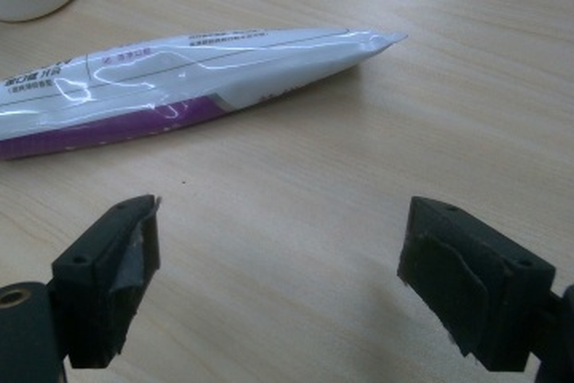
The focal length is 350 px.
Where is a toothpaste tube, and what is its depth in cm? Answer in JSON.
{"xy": [150, 88], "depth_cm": 14.3}
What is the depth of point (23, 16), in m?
0.20
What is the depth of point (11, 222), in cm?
14.7
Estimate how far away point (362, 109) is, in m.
0.15
